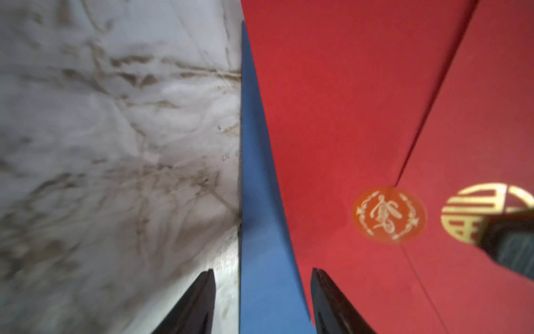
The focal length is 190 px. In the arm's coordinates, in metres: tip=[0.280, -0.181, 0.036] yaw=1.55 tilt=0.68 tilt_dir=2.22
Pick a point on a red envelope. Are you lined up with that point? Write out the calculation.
Red envelope: pixel (457, 279)
Where the gripper would land if lowered vertically: (241, 256)
Error right in the picture ~ 0.123 m
Error up in the picture ~ -0.017 m
Picture right, in the arm's axes = (cos(yaw), sin(yaw)) = (cos(1.55), sin(1.55)) = (0.021, 1.000)
Picture up, in the arm's axes = (-sin(yaw), cos(yaw)) = (-1.000, 0.021)
Move = error right * picture right + error up * picture up = 0.123 * (0.021, 1.000) + (-0.017) * (-1.000, 0.021) = (0.020, 0.123) m
Target = tip + move = (0.280, -0.181) + (0.020, 0.123) = (0.300, -0.058) m
Distance to move = sqrt(0.020**2 + 0.123**2) = 0.125 m
Lined up (within 0.02 m)? 0.125 >= 0.02, so no
